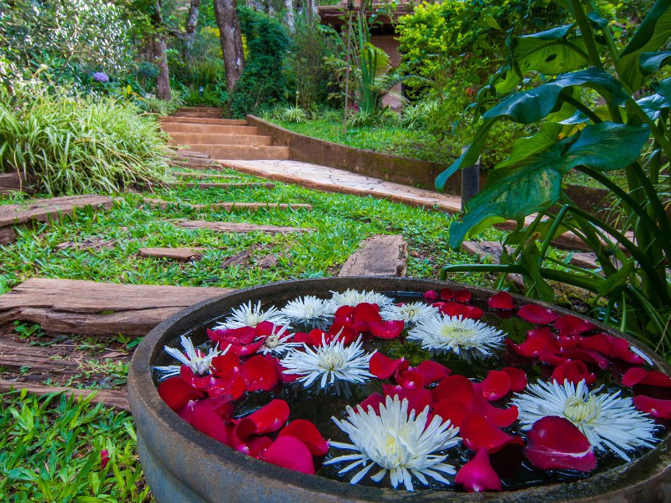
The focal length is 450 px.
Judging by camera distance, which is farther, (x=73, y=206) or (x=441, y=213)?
(x=441, y=213)

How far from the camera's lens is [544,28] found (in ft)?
6.42

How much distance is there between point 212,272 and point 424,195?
2.91 metres

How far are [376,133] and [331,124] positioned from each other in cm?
160

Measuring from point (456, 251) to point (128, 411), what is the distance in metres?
1.83

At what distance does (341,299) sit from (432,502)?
2.10ft

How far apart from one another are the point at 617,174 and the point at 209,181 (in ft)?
11.9

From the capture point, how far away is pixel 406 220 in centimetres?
324

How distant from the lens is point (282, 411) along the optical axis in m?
0.62

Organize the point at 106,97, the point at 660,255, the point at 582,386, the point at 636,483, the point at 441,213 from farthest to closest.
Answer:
the point at 106,97, the point at 441,213, the point at 660,255, the point at 582,386, the point at 636,483

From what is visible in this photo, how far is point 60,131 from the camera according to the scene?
3600mm

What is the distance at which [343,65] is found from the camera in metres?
9.76

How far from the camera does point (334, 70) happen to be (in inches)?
395

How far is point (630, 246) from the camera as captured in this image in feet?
3.70

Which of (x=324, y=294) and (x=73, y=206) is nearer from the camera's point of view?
(x=324, y=294)

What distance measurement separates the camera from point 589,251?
10.3 feet

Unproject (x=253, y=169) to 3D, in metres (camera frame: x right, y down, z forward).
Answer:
(-1.03, -1.05, 5.68)

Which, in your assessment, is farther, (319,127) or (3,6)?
(319,127)

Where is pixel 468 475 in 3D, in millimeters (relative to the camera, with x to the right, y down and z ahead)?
(142, 239, 476)

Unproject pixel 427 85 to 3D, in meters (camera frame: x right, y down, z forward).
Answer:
(1.38, -2.47, 6.65)

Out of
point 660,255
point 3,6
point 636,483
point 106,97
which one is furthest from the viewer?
point 106,97

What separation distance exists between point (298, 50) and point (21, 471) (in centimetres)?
1032

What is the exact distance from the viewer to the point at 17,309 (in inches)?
75.8
